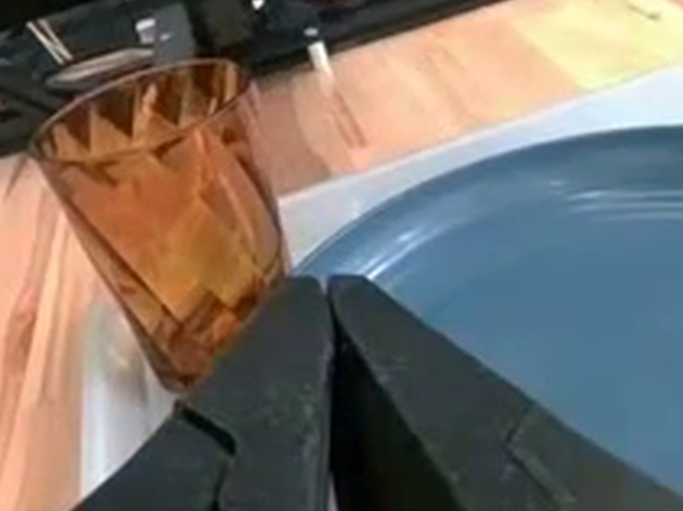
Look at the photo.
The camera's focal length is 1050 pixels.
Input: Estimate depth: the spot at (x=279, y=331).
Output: The camera depth at the spot at (x=279, y=331) is 91 millimetres.
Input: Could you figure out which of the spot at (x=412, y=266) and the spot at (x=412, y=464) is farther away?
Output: Of the spot at (x=412, y=266) and the spot at (x=412, y=464), the one with the larger depth is the spot at (x=412, y=266).
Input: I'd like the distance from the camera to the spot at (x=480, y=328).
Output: The spot at (x=480, y=328) appears at a camera distance of 410 millimetres.
